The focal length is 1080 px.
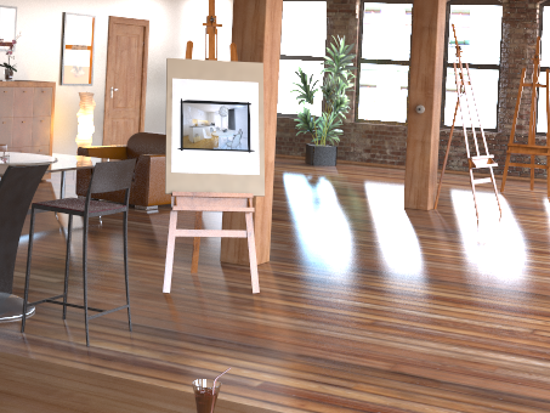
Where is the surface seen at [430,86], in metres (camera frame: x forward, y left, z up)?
(12.16, -1.76, 1.35)

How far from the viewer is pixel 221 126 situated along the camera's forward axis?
748 centimetres

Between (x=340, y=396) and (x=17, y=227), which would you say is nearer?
(x=340, y=396)

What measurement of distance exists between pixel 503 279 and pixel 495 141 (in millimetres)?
8653

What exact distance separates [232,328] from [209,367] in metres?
0.83

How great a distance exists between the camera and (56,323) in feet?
20.7

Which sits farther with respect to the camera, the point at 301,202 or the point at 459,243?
the point at 301,202

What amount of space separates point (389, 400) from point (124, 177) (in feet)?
6.27

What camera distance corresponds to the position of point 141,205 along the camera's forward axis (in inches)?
437

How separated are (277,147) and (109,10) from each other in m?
4.79

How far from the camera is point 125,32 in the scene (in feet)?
49.2

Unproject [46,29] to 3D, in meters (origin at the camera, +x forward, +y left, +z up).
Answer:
(13.37, 2.89, 2.22)

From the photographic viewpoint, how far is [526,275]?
8700mm

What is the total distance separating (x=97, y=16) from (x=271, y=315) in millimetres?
8500

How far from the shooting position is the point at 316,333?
6442 millimetres

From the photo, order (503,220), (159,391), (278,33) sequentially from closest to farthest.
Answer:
(159,391)
(278,33)
(503,220)

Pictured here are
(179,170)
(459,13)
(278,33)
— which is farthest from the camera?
(459,13)

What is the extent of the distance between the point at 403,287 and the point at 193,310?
1814 mm

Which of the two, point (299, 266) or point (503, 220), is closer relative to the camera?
point (299, 266)

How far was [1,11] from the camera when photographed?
12.5m

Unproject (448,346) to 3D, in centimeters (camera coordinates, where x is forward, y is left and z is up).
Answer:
(632, -99, -79)

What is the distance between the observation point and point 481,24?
55.4 feet

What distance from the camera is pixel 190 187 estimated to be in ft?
24.2
